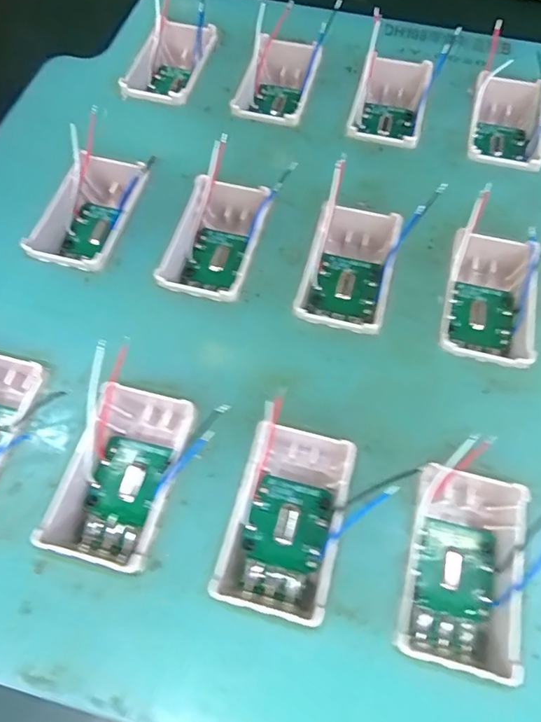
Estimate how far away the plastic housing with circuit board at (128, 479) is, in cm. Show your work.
Opposite edges: (144, 390), (84, 560)
True size ≈ 3.5 cm
Size in pixels = √((144 − 84)² + (560 − 390)²) = 180 px
Focal length ≈ 470 px
Distance = focal length × true size / size in pixels = 470 × 3.5 / 180 = 9.1 cm
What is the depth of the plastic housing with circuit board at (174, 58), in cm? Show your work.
Opposite edges: (120, 94), (215, 27)
True size ≈ 3.5 cm
Size in pixels = √((215 − 120)² + (94 − 27)²) = 116 px
Distance = focal length × true size / size in pixels = 470 × 3.5 / 116 = 14.2 cm
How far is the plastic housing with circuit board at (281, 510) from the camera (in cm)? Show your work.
Opposite edges: (315, 433), (262, 613)
True size ≈ 3.5 cm
Size in pixels = √((315 − 262)² + (613 − 433)²) = 188 px
Distance = focal length × true size / size in pixels = 470 × 3.5 / 188 = 8.8 cm
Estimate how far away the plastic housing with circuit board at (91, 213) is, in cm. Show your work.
Opposite edges: (21, 248), (148, 161)
True size ≈ 3.8 cm
Size in pixels = √((148 − 21)² + (248 − 161)²) = 154 px
Distance = focal length × true size / size in pixels = 470 × 3.8 / 154 = 11.6 cm
